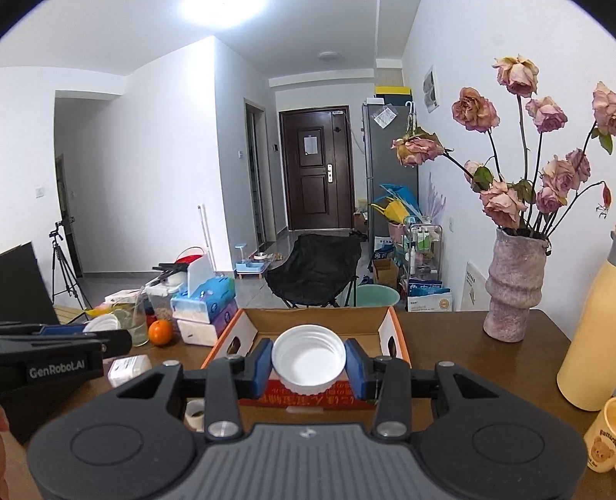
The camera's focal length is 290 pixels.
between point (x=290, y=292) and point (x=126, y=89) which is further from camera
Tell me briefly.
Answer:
I think point (x=126, y=89).
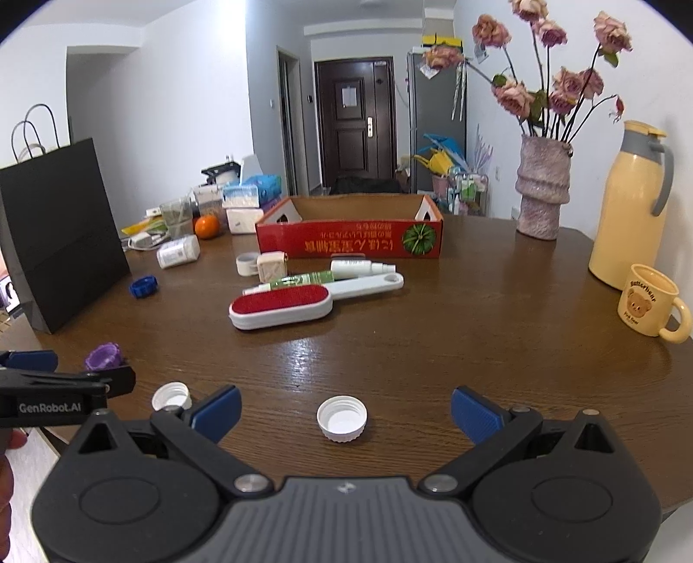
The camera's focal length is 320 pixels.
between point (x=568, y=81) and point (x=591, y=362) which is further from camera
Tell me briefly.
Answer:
I think point (x=568, y=81).
